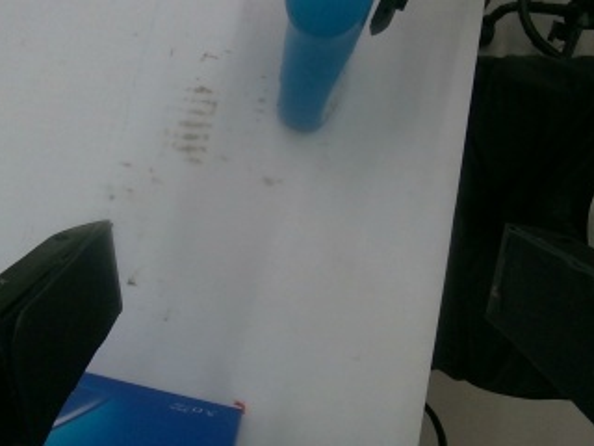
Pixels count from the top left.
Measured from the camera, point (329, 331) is 337 millimetres away.
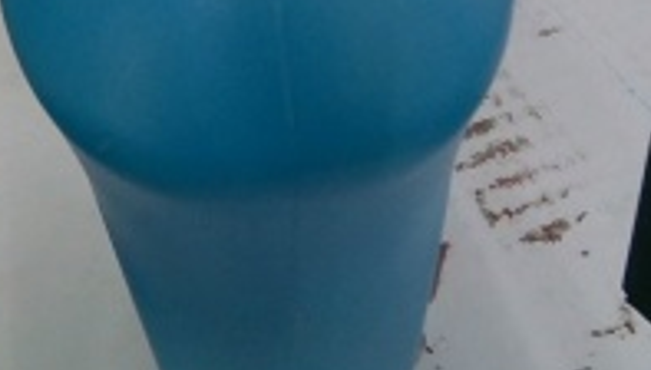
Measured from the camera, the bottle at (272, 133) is 57 millimetres away.
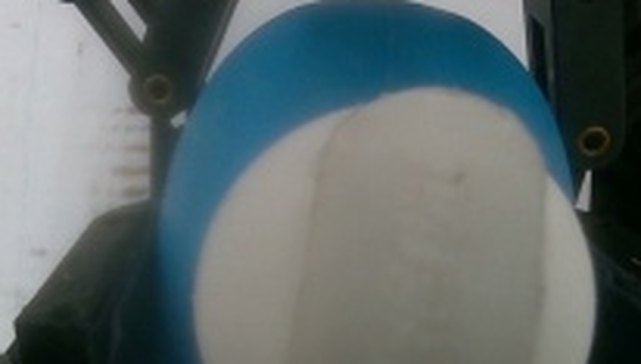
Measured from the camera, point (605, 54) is 104 millimetres away.
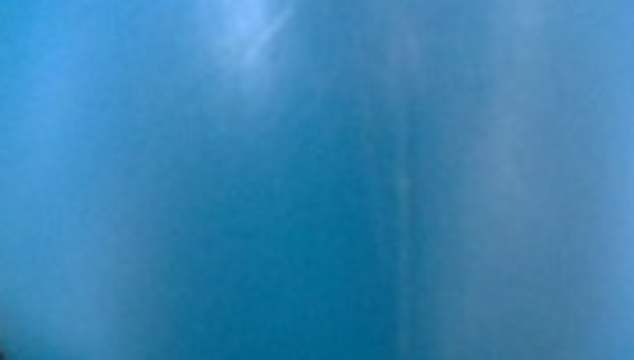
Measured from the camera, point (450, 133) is 50 millimetres away.
